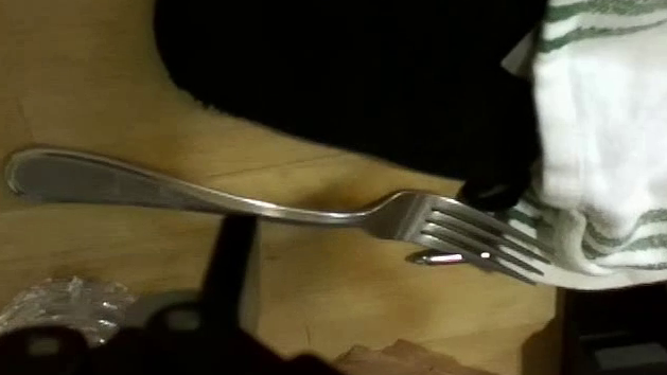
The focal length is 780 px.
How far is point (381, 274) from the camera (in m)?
0.336
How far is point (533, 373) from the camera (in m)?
0.401
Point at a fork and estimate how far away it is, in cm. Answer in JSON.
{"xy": [55, 174], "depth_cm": 27.1}
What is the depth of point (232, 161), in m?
0.284
